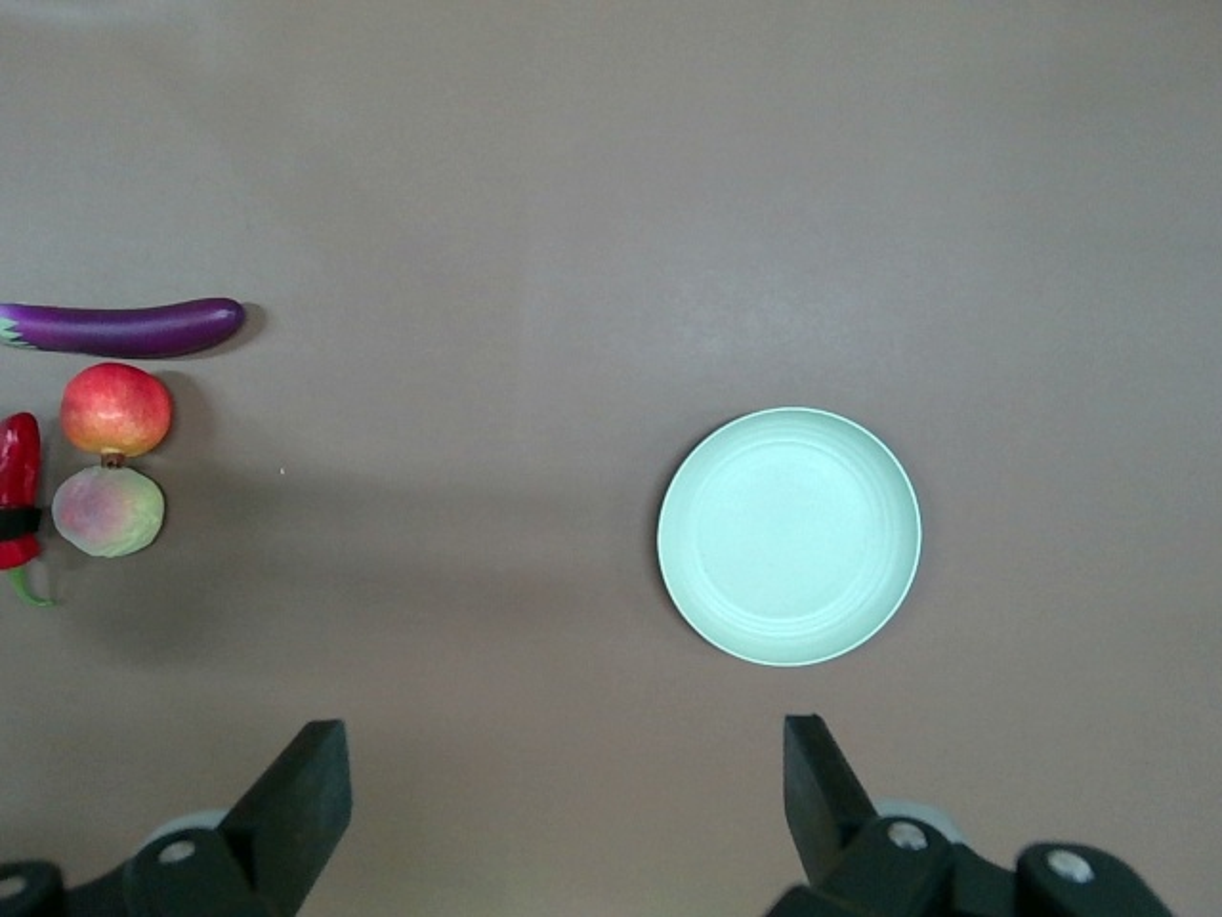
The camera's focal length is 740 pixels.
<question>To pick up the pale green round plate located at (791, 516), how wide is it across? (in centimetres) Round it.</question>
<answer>22</answer>
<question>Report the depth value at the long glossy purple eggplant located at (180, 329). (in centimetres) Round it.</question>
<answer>62</answer>
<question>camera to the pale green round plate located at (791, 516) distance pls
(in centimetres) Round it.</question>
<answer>64</answer>
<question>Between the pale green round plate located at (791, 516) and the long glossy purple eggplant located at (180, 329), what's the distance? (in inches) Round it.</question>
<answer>21</answer>
